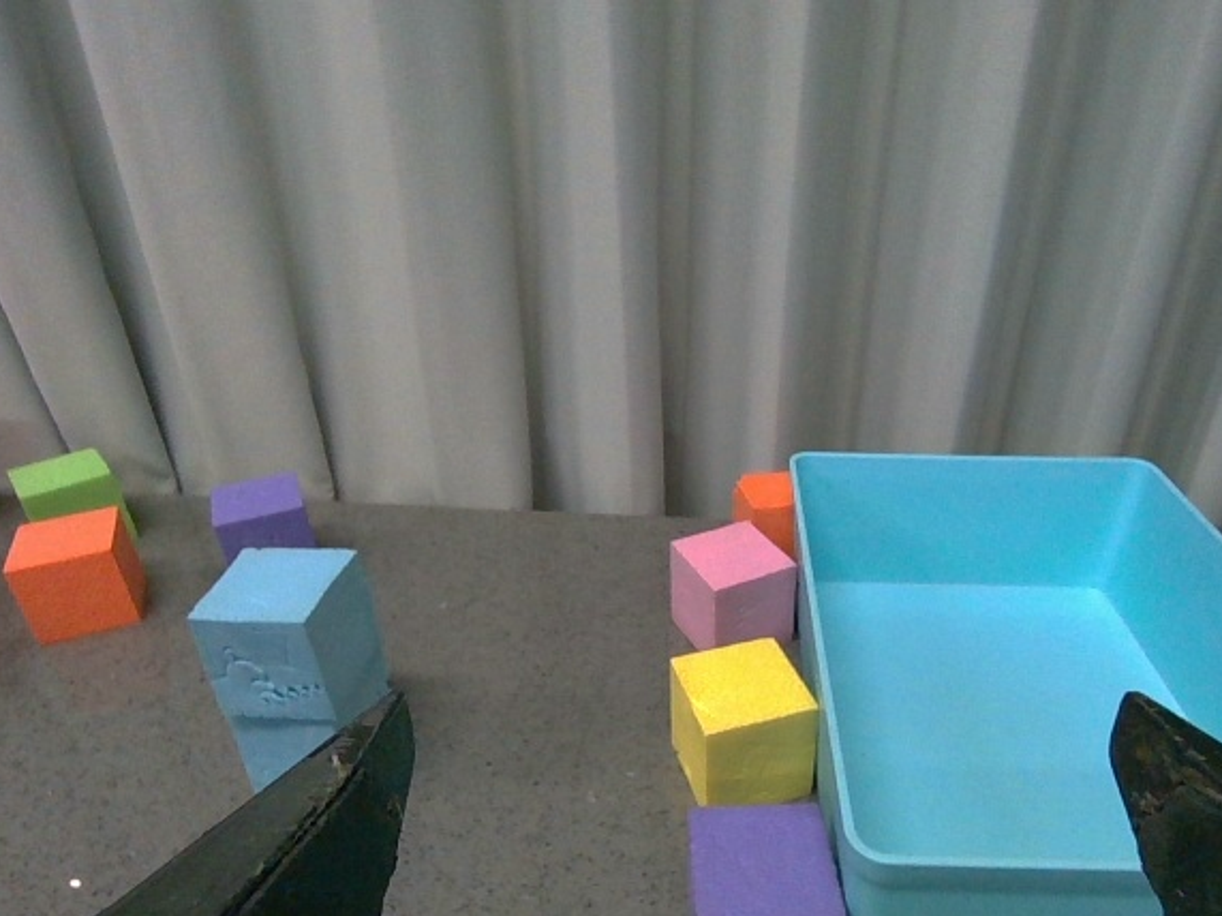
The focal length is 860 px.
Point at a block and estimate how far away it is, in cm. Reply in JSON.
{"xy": [767, 899], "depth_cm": 33.1}
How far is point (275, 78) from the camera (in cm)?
58.0
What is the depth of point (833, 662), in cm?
53.9
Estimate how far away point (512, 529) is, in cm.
68.7
